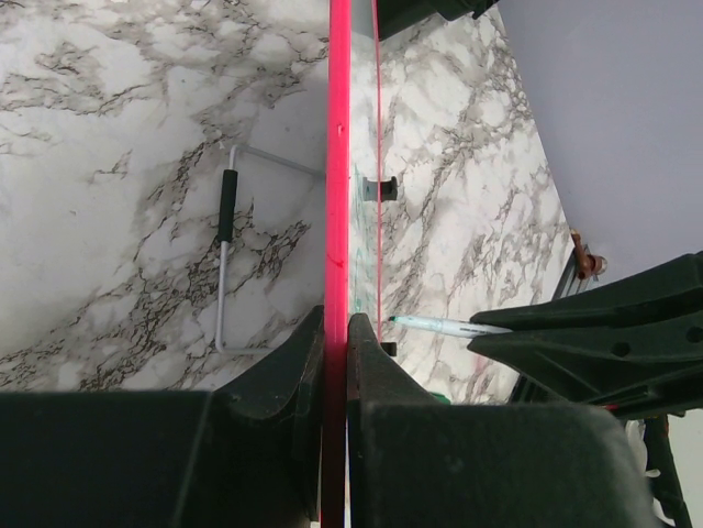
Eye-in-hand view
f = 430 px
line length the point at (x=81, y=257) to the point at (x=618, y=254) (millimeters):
907
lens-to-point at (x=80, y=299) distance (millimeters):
242
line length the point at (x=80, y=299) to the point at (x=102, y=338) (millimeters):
25
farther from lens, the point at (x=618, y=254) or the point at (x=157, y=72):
point at (x=618, y=254)
